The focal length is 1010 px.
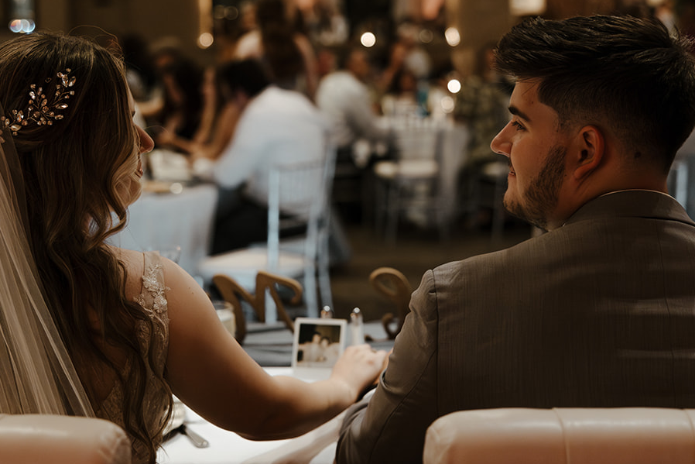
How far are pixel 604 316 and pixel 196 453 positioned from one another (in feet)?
2.42

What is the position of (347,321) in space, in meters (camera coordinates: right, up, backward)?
(0.00, -0.18, -2.03)

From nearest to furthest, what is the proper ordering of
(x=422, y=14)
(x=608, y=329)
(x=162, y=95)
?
(x=608, y=329), (x=162, y=95), (x=422, y=14)

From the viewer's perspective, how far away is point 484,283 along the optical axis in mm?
1233

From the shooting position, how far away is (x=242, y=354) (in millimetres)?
1477

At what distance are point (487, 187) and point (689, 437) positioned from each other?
610 cm

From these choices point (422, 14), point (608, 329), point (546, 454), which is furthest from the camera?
point (422, 14)

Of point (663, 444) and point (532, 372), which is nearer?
point (663, 444)

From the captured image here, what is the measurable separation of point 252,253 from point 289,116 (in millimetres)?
739

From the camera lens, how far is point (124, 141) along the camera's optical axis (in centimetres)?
136

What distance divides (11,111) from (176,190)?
2911 millimetres

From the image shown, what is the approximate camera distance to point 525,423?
1038 mm

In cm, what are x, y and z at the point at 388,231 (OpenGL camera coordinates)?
(28, 1, -693)

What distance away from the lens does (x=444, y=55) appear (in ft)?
43.1

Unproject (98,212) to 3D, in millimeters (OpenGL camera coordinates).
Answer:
(-340, 26, -1366)

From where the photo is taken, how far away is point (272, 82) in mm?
5041

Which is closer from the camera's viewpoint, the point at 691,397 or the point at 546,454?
the point at 546,454

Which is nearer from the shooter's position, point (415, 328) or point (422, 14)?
point (415, 328)

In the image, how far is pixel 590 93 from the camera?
1.29 m

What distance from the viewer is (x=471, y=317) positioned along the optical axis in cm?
123

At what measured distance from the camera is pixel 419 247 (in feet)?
21.4

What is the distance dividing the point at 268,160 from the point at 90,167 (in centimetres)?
327

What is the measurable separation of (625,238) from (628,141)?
0.45 ft
